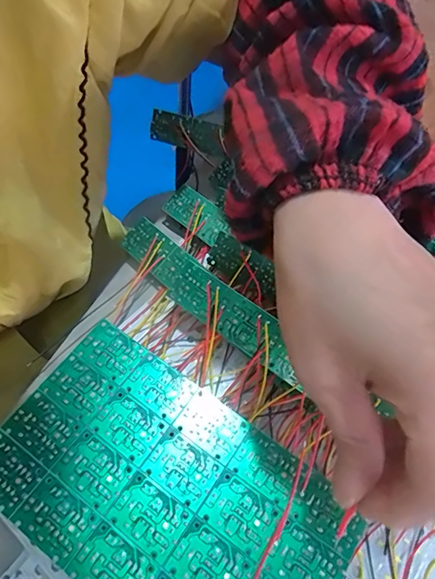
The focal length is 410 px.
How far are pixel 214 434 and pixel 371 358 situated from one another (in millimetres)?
116

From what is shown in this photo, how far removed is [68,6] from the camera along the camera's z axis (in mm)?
169

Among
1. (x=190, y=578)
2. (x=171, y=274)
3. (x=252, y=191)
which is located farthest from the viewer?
(x=171, y=274)

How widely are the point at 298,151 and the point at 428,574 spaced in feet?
0.695

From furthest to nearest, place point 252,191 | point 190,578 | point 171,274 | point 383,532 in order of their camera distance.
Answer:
point 171,274, point 383,532, point 190,578, point 252,191

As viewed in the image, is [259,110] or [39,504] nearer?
[259,110]

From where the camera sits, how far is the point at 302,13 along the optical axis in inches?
7.98

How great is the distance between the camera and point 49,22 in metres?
0.170

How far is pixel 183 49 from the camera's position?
23.6 centimetres

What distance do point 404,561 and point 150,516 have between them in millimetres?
128

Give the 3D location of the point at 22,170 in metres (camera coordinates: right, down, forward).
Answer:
(-0.102, -0.063, 0.217)

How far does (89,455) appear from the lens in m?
0.208

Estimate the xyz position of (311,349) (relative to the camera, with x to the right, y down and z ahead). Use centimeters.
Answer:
(3.3, 2.1, 14.4)

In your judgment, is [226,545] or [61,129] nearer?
[226,545]

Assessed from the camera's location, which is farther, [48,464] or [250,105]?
[48,464]

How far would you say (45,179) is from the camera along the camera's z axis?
0.228 metres

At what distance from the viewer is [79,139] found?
0.740 ft

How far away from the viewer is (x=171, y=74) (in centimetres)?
24.7

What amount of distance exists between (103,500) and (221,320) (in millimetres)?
109

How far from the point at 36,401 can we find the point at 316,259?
16.6cm

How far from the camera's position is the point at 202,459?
8.29 inches

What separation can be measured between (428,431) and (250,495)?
0.114 meters

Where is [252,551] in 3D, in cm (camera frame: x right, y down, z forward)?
(1.6, 12.2, 19.2)
